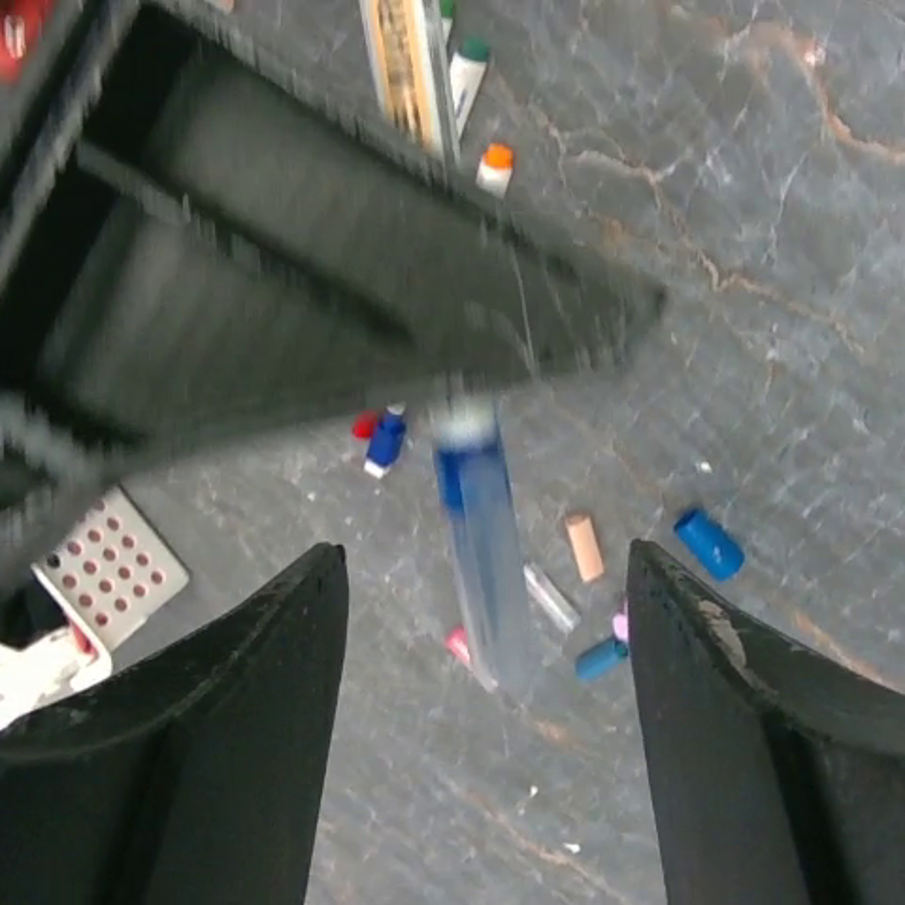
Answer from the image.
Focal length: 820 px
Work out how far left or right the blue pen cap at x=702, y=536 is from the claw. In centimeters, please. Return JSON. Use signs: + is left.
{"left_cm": -9.3}
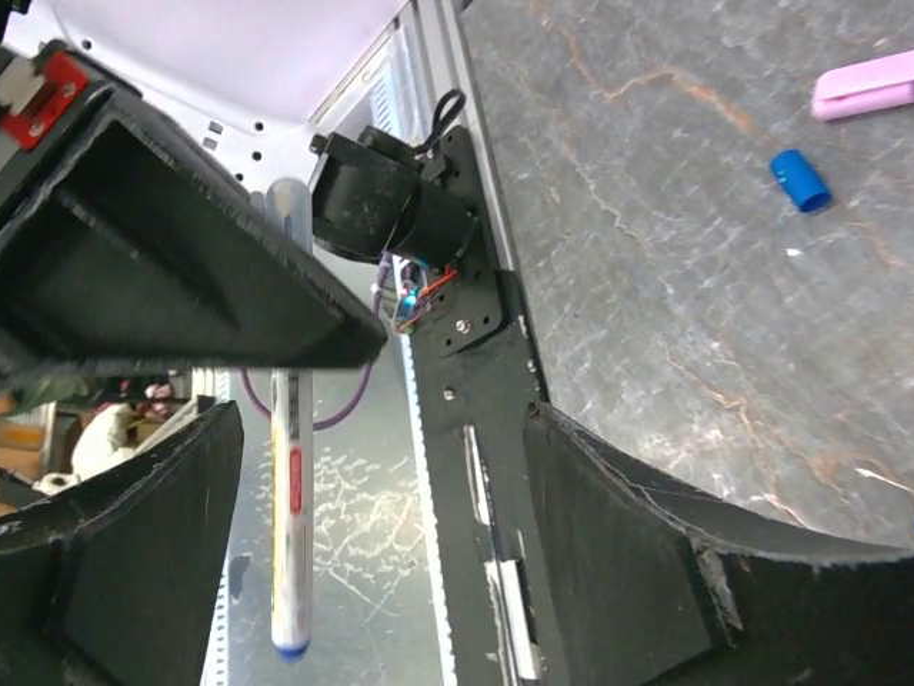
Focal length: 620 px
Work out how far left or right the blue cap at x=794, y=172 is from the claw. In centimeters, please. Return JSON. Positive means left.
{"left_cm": -20.2}
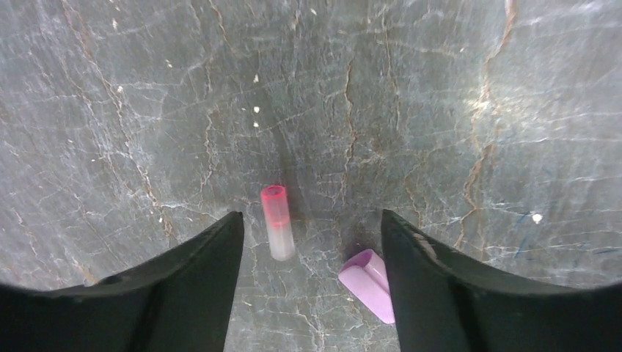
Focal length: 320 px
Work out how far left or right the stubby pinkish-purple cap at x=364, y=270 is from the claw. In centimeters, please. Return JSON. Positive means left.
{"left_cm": -2.5}
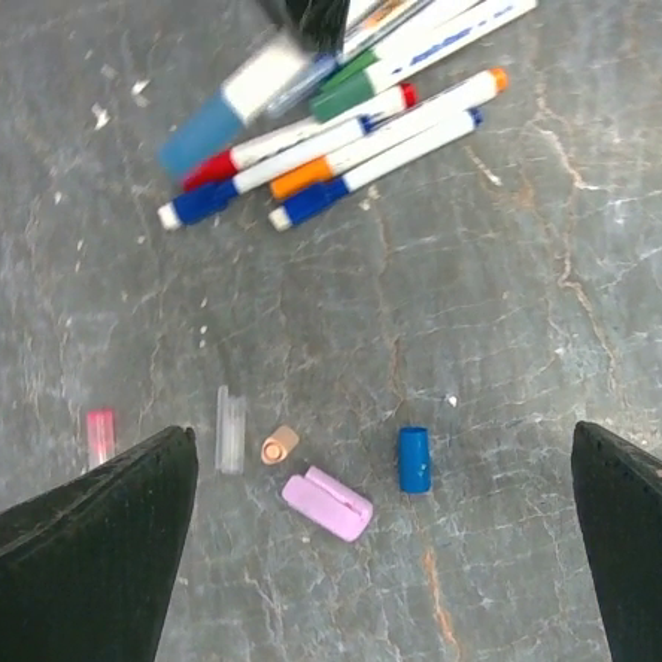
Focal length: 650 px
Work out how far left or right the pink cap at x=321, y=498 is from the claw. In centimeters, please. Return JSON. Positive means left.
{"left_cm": 3.2}
